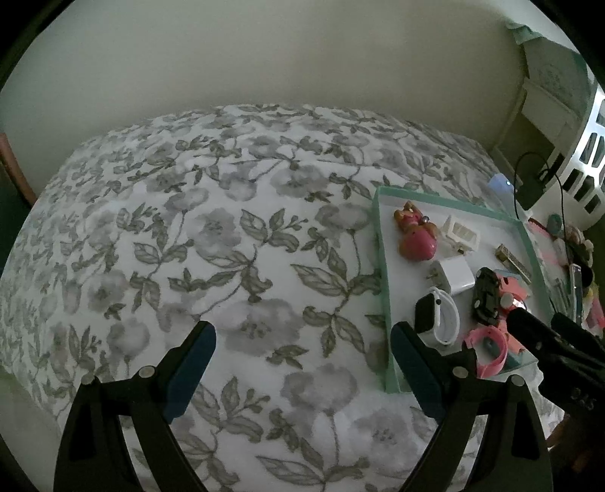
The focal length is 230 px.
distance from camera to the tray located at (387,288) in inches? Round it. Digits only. 8
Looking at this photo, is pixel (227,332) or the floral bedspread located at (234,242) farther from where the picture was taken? floral bedspread located at (234,242)
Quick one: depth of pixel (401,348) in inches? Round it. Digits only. 4
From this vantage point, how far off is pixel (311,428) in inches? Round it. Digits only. 6
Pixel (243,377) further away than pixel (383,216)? Nope
